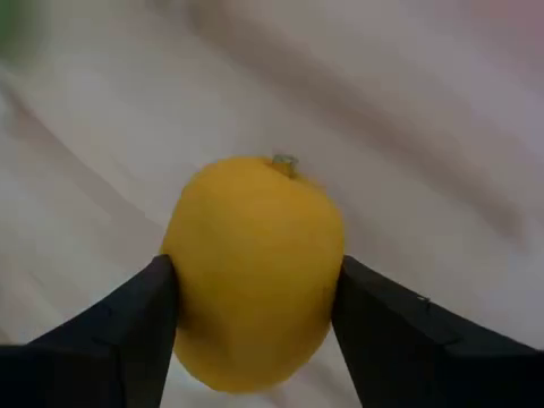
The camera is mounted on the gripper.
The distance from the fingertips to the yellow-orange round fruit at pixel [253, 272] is 0.021 metres.
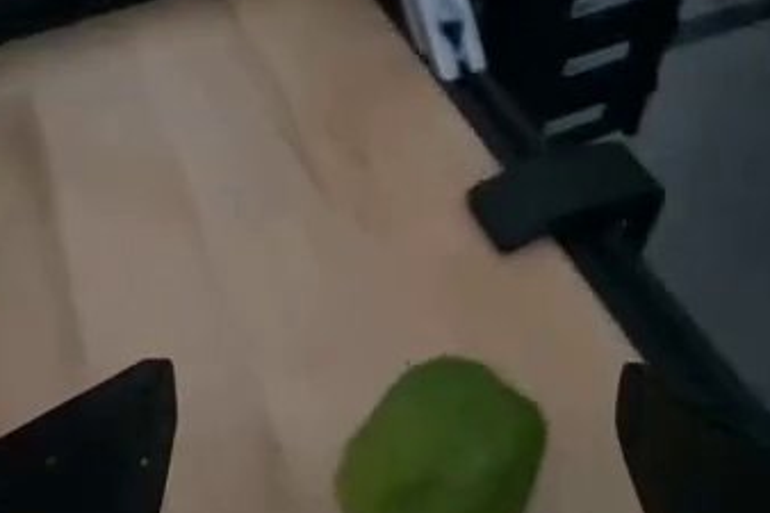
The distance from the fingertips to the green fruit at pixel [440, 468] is 0.051 metres.
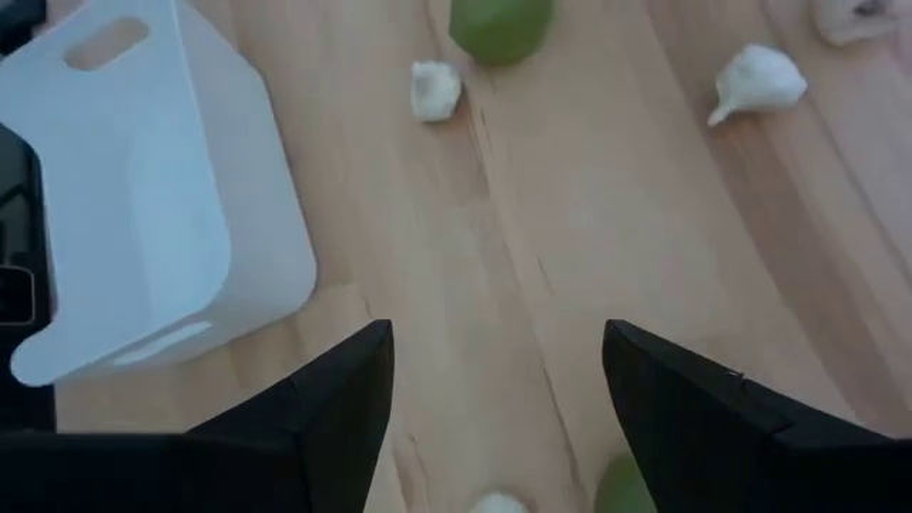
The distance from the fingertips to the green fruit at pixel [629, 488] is 0.124 metres.
